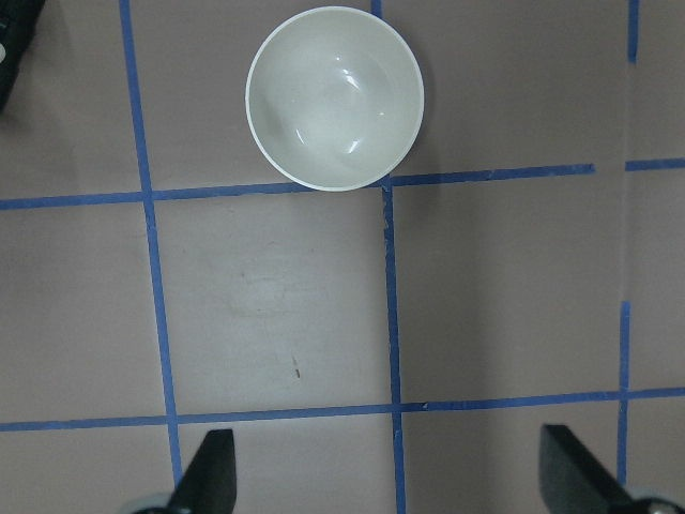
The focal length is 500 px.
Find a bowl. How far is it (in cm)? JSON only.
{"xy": [334, 91], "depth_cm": 48.1}
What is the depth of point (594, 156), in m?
0.49
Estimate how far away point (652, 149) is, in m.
0.49
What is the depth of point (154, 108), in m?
0.49
